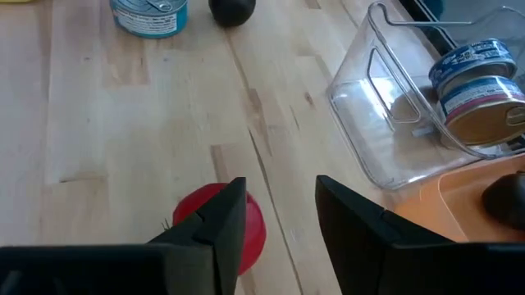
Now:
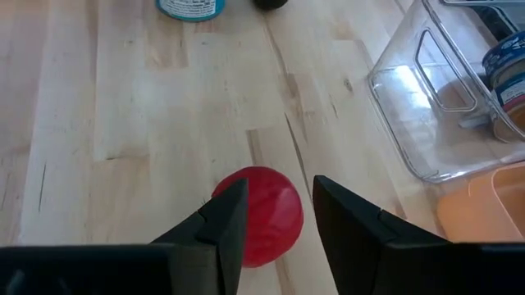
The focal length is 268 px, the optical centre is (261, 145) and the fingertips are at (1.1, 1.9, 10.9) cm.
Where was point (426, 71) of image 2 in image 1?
[377, 85]
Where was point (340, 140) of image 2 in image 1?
[302, 153]
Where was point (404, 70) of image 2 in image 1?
[359, 84]
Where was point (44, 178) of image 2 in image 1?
out of view
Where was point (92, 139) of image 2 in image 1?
[43, 162]
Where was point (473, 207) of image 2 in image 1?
[425, 211]
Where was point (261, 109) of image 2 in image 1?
[224, 124]
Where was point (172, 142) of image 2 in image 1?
[132, 161]
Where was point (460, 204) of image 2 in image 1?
[414, 208]
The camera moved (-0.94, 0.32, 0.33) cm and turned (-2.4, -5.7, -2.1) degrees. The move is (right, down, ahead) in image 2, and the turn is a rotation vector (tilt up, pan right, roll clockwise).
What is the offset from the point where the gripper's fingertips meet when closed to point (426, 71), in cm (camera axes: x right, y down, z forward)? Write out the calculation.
Same point in image 1: (377, 85)
Lens distortion: small, but the point shifts too little to triangulate reliably
Depth by eye: about 22.8 cm
Right of the camera: about 14.2 cm
Down from the camera: about -6.4 cm
From the fingertips = (right, down, depth) - fingertips = (14.2, -6.4, 22.8) - (1.1, 1.9, 10.9) = (13.1, -8.3, 11.9) cm
Is that point where the fingertips would close? no
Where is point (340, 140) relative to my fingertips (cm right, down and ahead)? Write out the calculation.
Same point in image 1: (302, 153)
Lens distortion: small
With the camera's turn undone = (302, 153) rotated by (2.4, 5.7, 2.1) degrees = (330, 144)
Parallax in x = 330 - 340 = -10 px
Pixels from centre = 330 - 261 = 69 px
Depth = (focal length * move right - pixels from centre * move ahead) / parallax = (268 * (-0.94) - 69 * 0.33) / (-10) = (-251.92 - 22.77) / (-10) = -274.69 / (-10) = 27.5 cm
Right of the camera = (x - centre x) * depth / focal length = (340 - 261) * 27.5 / 268 = 8.1 cm
Down from the camera = (y - centre y) * depth / focal length = (140 - 145) * 27.5 / 268 = -0.5 cm
From the fingertips = (right, down, depth) - fingertips = (8.1, -0.5, 27.5) - (1.1, 1.9, 10.9) = (7.0, -2.4, 16.6) cm
Is that point where the fingertips would close? no
